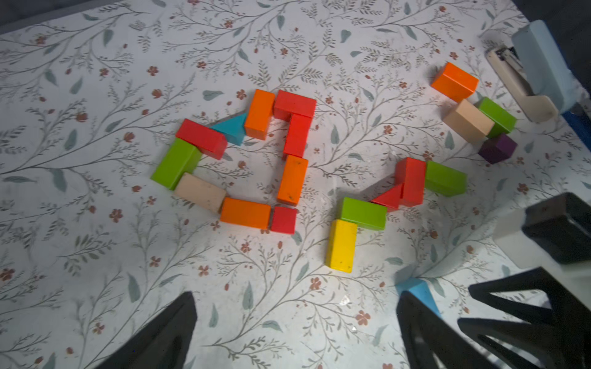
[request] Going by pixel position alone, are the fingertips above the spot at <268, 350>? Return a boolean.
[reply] True.
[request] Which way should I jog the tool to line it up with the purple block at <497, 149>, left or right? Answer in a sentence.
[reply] To line up with the purple block at <497, 149>, the gripper must shift right.
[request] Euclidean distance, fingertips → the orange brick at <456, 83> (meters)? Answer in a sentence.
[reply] The distance from the fingertips to the orange brick at <456, 83> is 0.414 meters.
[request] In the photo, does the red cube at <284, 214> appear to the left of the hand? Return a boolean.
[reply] true
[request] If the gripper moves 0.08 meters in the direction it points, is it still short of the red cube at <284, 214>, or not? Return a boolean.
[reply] true
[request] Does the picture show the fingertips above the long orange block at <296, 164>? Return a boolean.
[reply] False.
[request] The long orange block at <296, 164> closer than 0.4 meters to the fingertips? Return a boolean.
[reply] true
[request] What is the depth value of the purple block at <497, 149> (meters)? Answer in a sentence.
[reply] The estimated depth of the purple block at <497, 149> from the camera is 0.318 meters.
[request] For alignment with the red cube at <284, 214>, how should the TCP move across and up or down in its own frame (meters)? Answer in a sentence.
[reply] In gripper coordinates, pointing the fingers straight at the red cube at <284, 214> calls for a shift of 0.014 meters to the left and 0.063 meters down.
